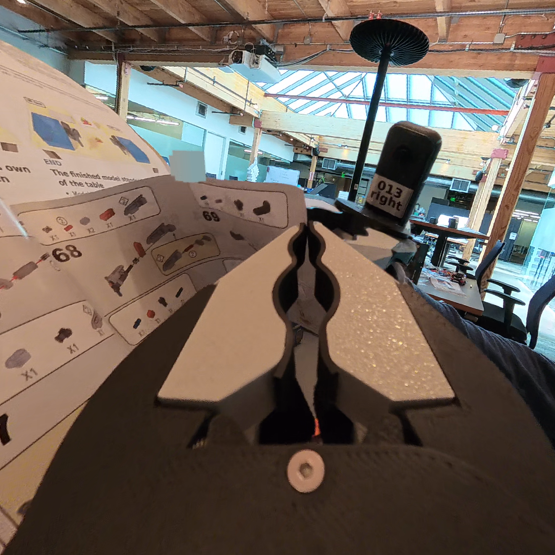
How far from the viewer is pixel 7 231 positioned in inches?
4.87

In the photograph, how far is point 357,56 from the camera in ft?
13.300

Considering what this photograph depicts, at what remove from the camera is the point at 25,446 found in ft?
0.321

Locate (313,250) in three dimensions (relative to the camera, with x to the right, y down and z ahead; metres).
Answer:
(0.016, -0.011, 0.121)

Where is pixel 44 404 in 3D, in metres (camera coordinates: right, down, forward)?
(-0.070, 0.038, 0.105)

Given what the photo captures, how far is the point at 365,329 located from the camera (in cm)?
7.9

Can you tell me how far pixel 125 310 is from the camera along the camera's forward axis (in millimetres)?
166

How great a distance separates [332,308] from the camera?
0.090 metres

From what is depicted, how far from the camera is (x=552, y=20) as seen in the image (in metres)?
2.861

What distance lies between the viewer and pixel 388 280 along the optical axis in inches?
3.67

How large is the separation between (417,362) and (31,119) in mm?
246

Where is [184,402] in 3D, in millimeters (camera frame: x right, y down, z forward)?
(-18, 25, 68)

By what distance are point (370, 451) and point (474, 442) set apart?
0.021 m

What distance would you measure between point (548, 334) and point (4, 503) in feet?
15.706

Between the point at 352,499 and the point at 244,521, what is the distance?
0.63 inches

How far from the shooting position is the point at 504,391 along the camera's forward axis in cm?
6.2

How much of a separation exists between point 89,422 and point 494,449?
0.076m

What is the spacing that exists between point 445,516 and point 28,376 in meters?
0.117
